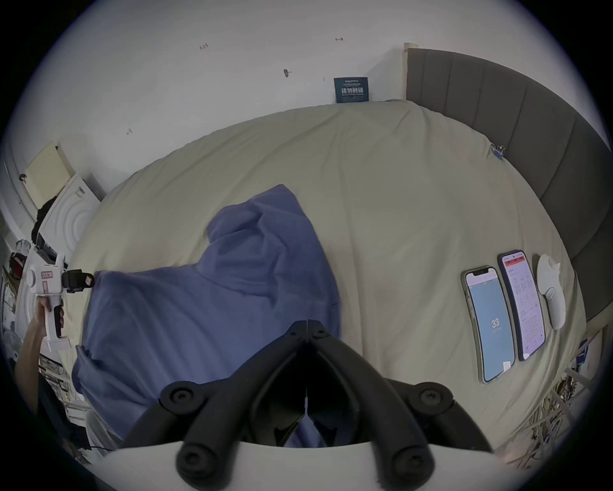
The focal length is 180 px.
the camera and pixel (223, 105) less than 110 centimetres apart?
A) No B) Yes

B

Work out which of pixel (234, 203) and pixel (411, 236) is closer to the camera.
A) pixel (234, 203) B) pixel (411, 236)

B

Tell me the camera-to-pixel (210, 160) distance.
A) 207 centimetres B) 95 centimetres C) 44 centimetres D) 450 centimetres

C

